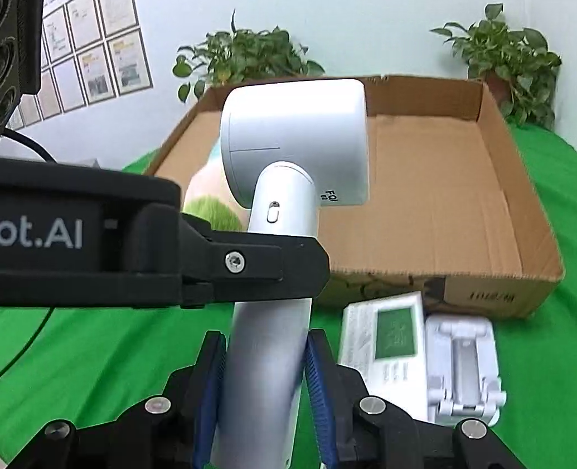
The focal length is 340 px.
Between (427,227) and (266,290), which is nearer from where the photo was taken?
(266,290)

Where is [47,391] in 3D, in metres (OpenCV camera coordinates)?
(-0.244, 0.160, 0.260)

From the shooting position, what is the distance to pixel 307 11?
3.917ft

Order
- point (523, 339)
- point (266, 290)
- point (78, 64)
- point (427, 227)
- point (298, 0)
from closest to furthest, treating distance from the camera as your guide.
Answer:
point (266, 290), point (523, 339), point (427, 227), point (298, 0), point (78, 64)

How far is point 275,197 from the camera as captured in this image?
122mm

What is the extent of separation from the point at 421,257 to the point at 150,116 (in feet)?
5.721

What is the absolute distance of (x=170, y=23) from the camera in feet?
4.498

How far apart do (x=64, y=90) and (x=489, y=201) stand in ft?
7.808

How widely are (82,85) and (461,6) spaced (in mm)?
2067

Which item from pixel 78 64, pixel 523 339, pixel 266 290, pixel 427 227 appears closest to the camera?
pixel 266 290

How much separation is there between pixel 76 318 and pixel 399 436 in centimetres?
40.4

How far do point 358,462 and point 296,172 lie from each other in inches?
3.83

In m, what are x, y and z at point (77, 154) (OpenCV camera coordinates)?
(-1.434, -0.567, 2.000)

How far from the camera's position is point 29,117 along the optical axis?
6.460 ft

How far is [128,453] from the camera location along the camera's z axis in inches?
2.24

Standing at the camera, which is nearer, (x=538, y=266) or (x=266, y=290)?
(x=266, y=290)

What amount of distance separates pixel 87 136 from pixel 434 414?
2324 mm

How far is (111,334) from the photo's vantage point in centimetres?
32.6

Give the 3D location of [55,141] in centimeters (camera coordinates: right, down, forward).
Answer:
(-166.7, -70.0, 200.8)

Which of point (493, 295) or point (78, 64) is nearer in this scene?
point (493, 295)

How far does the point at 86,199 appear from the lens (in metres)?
0.055

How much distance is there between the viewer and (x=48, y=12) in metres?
1.463

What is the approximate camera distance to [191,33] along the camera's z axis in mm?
1376
